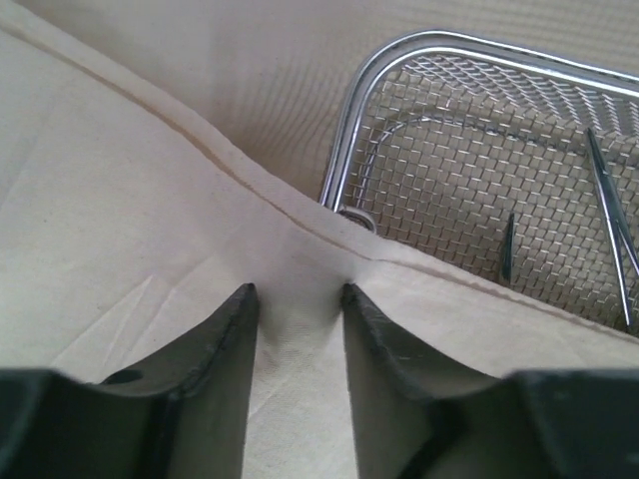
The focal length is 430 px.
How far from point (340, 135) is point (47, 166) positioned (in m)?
0.13

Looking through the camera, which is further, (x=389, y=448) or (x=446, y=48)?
(x=446, y=48)

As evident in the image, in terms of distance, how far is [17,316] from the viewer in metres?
0.20

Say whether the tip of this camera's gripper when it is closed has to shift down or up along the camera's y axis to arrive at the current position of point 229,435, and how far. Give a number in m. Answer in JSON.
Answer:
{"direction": "down", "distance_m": 0.024}

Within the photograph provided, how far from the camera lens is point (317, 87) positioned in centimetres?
18.2

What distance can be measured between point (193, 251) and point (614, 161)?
198 millimetres

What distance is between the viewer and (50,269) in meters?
0.20

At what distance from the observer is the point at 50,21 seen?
168 mm

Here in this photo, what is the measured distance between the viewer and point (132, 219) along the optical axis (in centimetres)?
19.2

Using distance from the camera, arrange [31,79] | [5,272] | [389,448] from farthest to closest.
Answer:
1. [5,272]
2. [31,79]
3. [389,448]

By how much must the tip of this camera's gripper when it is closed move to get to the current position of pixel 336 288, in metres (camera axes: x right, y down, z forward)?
(0.013, 0.000, 0.007)

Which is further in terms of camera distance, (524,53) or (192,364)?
(524,53)

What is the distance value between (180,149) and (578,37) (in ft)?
0.57

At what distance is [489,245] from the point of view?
0.21 metres

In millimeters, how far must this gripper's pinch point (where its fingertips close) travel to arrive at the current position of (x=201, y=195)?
66

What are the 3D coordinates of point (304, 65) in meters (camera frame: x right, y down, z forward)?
(-0.007, -0.073, 0.179)

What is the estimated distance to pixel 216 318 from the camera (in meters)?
0.11

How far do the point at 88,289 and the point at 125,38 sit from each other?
0.379ft

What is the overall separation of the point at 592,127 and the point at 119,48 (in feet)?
0.68

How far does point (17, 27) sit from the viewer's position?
167 mm

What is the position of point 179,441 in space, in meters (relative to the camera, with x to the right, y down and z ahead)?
(-0.019, 0.027, 0.057)

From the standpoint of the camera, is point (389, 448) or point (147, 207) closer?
point (389, 448)

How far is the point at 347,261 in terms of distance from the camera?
15.1cm

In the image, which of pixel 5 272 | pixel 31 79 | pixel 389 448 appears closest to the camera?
pixel 389 448

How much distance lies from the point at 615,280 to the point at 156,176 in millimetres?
228

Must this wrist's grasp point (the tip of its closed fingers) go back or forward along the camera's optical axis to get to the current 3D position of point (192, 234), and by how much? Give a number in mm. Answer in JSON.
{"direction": "forward", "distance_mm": 42}

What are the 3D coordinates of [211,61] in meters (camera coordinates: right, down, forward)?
(-0.045, -0.074, 0.176)
